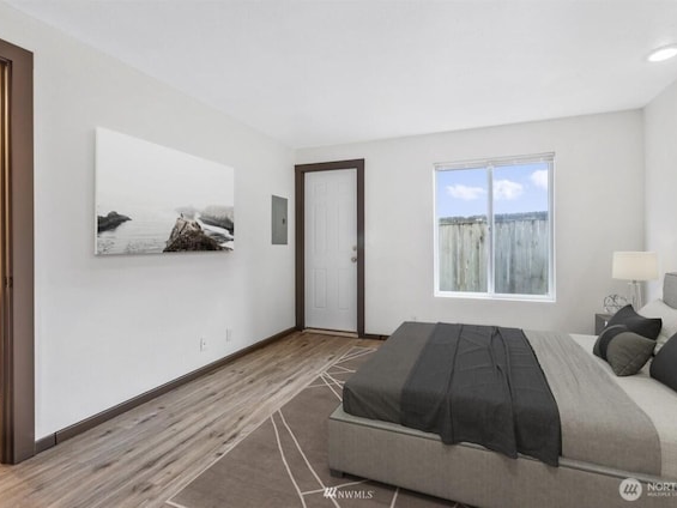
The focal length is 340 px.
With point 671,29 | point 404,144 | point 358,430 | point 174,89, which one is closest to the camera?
point 358,430

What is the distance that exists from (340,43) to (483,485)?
2695 millimetres

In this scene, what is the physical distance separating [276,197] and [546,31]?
3.24 m

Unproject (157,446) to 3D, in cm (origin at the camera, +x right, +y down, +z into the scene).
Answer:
(-114, 122, 218)

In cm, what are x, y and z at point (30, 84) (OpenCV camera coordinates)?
(-183, -101, 207)

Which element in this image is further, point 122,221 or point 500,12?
point 122,221

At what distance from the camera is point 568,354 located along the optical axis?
218cm

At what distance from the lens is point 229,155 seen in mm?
3636

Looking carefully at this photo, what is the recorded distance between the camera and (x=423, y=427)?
1.66m

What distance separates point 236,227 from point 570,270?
3.73 m

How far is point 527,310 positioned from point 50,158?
4515mm

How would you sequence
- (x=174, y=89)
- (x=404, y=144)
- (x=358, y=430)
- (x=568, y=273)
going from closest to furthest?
(x=358, y=430)
(x=174, y=89)
(x=568, y=273)
(x=404, y=144)

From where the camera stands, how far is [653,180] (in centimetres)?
322

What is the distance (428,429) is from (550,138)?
3.57 meters

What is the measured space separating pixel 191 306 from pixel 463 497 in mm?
2622

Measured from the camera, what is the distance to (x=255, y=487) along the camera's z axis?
179 centimetres

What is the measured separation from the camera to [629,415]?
1.41 m

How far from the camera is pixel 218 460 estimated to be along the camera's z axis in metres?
2.02

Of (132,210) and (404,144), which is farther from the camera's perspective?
(404,144)

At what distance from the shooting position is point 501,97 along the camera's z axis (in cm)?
314

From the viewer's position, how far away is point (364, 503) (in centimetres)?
166

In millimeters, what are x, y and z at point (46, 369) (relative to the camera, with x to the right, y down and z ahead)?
(-1822, 722, 2172)

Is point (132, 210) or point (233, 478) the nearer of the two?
point (233, 478)
